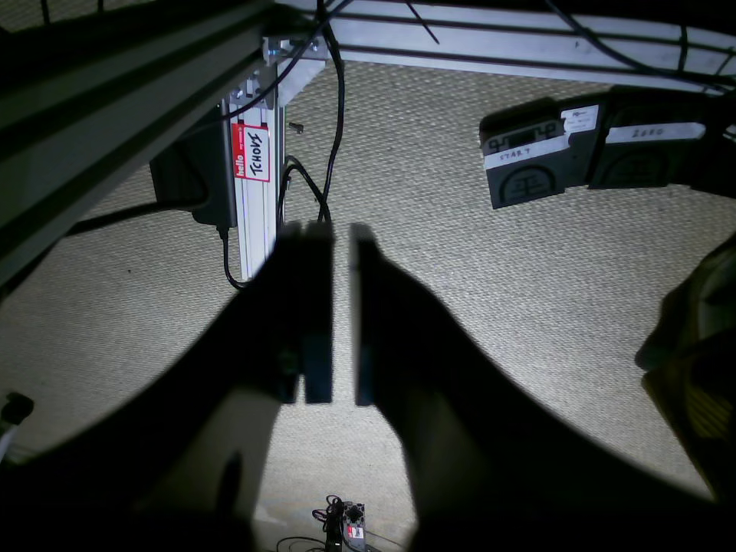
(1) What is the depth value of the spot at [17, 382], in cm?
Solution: 102.1 centimeters
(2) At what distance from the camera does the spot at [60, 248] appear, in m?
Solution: 0.759 meters
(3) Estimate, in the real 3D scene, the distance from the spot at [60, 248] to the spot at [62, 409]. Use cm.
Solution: 57.7 centimeters
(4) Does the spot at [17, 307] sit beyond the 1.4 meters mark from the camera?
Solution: no
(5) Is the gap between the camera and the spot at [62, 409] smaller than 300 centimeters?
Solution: yes
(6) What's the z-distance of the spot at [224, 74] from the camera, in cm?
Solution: 34.0 centimeters
